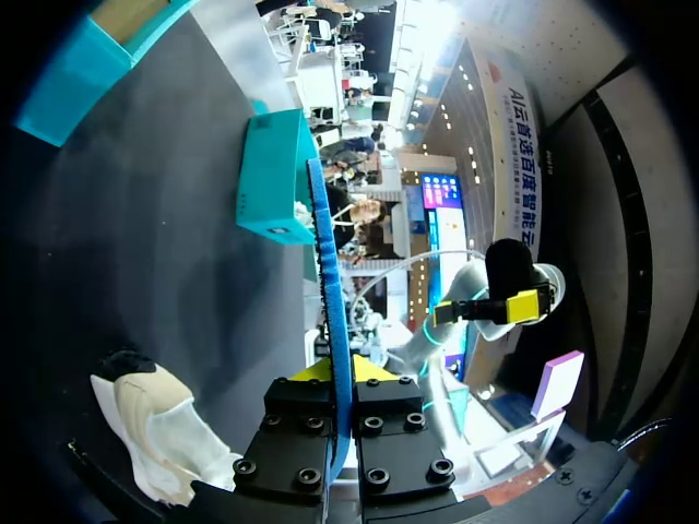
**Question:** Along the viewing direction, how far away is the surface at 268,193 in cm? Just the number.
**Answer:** 46

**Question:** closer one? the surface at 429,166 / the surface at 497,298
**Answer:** surface at 497,298

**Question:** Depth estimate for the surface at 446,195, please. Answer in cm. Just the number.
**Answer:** 661

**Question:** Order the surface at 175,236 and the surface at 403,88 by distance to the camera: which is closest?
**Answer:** surface at 175,236

